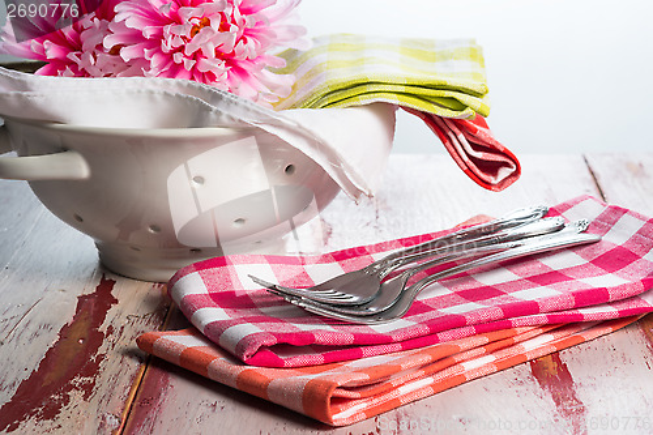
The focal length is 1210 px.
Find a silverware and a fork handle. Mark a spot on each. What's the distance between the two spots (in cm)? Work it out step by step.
Silverware: at (408, 294), depth ≈ 62.1 cm
Fork handle: at (515, 254), depth ≈ 65.1 cm
Offset across the image ≈ 6.3 cm
Depth offset = 65.1 - 62.1 = 3.0 cm
Total distance = √(offset across the image² + depth offset²) = √(6.3² + 3.0²) = 7.0 cm
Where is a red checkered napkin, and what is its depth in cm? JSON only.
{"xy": [370, 372], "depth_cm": 54.5}
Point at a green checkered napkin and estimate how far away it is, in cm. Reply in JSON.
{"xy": [388, 73], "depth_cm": 68.9}
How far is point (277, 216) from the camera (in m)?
0.665
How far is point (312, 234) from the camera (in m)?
0.759
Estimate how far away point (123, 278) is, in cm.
68.9
